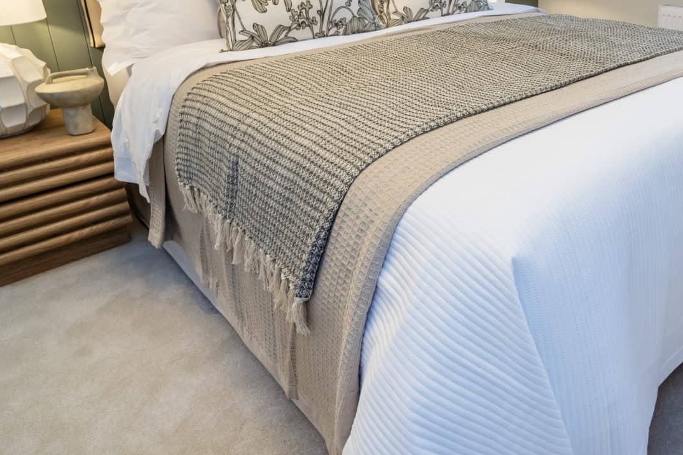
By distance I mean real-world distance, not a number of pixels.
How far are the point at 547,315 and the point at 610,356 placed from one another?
0.19 metres

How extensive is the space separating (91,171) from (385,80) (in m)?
1.15

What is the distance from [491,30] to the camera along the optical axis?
1912 millimetres

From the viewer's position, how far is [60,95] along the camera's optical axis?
205cm

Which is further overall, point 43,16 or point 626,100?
point 43,16

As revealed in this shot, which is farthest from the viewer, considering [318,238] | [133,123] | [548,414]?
[133,123]

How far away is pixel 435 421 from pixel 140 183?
1.37 metres

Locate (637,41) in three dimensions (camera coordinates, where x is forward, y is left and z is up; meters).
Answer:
(1.64, -0.94, 0.59)

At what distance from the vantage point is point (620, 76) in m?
1.38

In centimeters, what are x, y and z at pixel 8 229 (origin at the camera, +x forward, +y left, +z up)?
(213, 94, 4)

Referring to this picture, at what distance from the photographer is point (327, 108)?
1.31 meters

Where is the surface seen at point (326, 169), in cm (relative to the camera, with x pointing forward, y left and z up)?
(112, 1, 12)

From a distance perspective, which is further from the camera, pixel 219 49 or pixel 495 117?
pixel 219 49

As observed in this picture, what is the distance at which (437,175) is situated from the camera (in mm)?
990

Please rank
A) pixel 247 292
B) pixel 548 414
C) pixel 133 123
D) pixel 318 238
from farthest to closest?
pixel 133 123, pixel 247 292, pixel 318 238, pixel 548 414

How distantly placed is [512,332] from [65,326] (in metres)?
1.51

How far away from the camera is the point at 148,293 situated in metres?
2.10

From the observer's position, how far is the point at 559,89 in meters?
1.33

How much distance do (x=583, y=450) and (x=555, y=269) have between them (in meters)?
0.36

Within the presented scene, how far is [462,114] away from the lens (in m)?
1.18

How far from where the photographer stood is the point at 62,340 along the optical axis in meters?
1.95

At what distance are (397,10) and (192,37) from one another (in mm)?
721

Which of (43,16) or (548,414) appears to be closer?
(548,414)
